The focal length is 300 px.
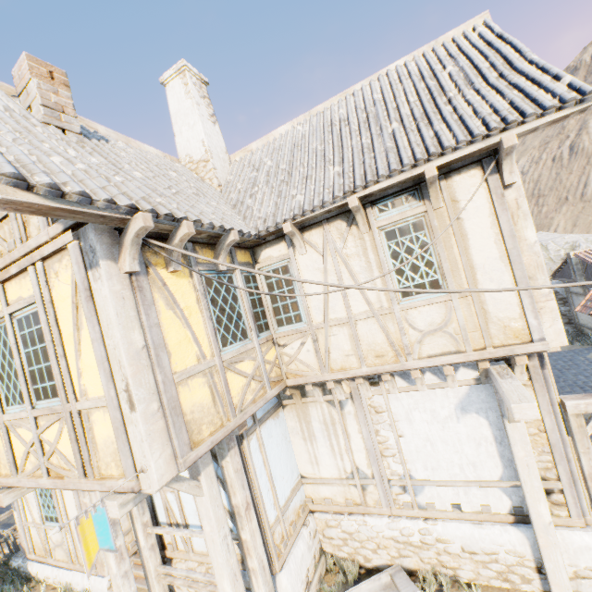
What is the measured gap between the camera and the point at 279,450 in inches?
247

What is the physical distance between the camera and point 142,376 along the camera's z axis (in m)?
3.36

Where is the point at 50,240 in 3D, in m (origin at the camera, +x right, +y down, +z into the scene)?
(-2.86, -0.64, 3.45)

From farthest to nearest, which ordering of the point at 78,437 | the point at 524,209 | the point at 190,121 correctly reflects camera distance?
1. the point at 190,121
2. the point at 524,209
3. the point at 78,437

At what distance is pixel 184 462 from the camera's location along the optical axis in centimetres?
347

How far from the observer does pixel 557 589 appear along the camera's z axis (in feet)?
14.7

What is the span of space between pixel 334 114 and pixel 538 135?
8058 centimetres

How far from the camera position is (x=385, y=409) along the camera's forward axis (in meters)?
5.79

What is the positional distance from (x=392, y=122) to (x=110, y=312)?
5.41 metres

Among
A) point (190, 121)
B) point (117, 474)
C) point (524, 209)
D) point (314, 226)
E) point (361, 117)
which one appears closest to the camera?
point (117, 474)

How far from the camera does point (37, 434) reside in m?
4.04

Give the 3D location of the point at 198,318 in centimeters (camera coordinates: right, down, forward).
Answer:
(-142, 33, 430)

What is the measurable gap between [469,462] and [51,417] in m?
6.61

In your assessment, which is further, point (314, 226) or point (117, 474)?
point (314, 226)

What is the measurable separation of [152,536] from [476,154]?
9.14 metres

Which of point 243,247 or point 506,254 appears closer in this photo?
point 506,254

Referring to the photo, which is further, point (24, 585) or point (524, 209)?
point (24, 585)

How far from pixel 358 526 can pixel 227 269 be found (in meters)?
5.78

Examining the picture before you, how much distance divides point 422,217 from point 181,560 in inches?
326

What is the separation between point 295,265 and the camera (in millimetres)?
5625

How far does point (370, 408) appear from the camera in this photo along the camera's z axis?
5914 millimetres

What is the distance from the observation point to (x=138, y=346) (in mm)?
3398

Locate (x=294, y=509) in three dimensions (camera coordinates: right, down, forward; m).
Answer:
(-0.03, 4.47, 6.21)
